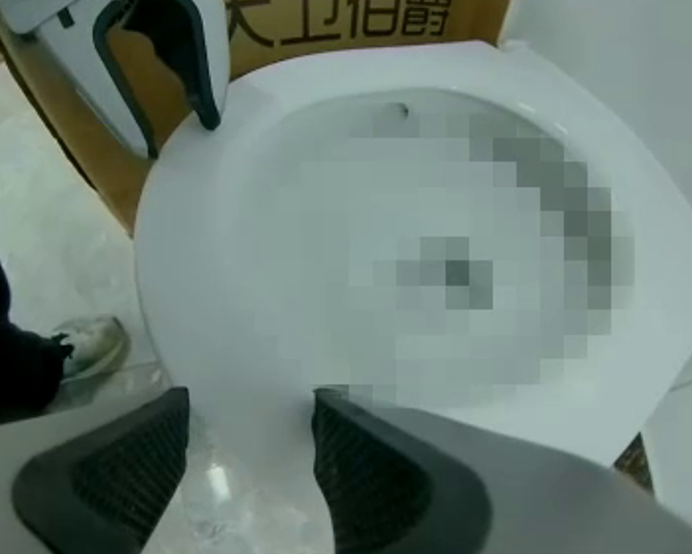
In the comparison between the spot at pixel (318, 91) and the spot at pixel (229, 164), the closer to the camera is the spot at pixel (229, 164).
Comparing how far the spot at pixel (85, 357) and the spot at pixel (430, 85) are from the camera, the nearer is the spot at pixel (430, 85).
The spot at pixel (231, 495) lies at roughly 0.401 metres from the camera.
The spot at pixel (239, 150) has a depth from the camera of 0.164 metres.
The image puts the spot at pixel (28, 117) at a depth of 0.617 metres.
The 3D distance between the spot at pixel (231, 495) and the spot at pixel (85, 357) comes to 0.336 metres.
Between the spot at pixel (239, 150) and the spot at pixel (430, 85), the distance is 0.175 metres.
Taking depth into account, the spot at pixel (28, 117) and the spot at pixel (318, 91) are 1.352 metres apart.
